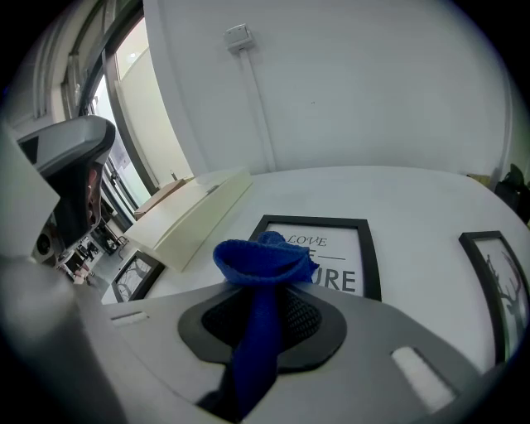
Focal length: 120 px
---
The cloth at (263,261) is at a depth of 9.4 cm.
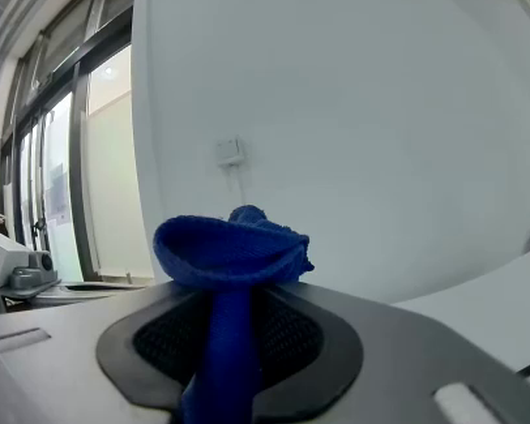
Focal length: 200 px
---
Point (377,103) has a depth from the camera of 50.5 cm.
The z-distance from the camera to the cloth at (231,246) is 9.7 cm.
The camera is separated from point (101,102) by 103.5 cm.
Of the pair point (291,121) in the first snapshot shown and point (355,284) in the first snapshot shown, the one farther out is point (291,121) in the first snapshot shown.
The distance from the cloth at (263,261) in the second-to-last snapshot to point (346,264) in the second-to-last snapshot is 9.1 cm.
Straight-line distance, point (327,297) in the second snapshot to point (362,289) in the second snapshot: 56.8 cm.
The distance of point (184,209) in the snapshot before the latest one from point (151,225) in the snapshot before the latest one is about 8.4 cm.
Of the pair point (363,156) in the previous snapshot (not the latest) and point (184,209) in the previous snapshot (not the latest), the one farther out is point (363,156) in the previous snapshot (not the latest).
